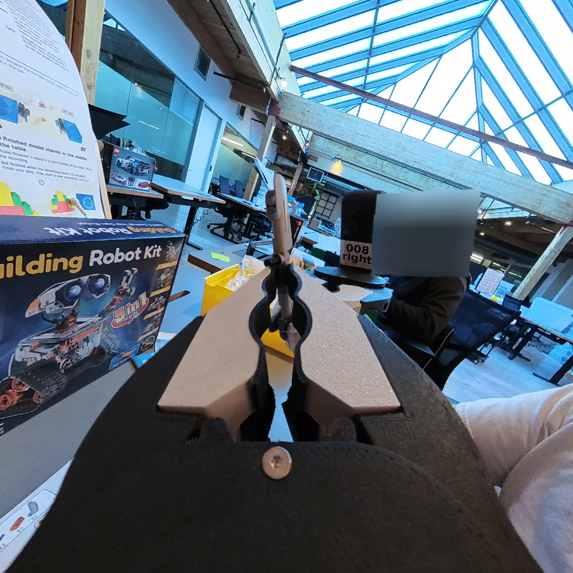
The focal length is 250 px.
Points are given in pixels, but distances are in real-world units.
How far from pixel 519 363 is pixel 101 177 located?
19.700 ft

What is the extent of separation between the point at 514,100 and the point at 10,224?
7666 mm

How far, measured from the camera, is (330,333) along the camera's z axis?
3.41 inches

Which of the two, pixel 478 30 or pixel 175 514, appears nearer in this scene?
pixel 175 514

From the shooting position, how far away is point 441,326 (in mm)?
1092

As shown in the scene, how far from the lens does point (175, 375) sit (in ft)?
0.235

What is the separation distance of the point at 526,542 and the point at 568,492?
73mm

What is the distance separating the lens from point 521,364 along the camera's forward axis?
4.300m

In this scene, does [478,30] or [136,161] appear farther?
[478,30]

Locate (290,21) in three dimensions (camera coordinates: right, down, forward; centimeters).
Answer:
(7.5, -511.0, 487.3)

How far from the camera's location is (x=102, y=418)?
61 mm

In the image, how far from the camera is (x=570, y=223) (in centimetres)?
496.4

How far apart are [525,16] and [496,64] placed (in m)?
0.910

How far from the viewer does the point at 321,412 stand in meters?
0.069

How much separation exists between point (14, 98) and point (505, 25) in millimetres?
6883

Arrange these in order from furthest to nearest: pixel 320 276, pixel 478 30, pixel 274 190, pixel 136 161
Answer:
pixel 478 30
pixel 136 161
pixel 320 276
pixel 274 190

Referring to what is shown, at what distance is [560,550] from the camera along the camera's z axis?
24.3 centimetres

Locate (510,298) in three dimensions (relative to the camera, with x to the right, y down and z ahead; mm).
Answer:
(4120, 232, 4581)

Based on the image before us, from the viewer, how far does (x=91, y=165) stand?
15.32 inches

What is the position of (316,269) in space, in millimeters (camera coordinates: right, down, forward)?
(31, -17, 259)

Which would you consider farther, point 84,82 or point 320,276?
point 84,82

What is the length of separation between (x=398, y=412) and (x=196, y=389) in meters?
0.054

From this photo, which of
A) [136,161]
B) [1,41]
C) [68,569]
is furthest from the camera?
[136,161]
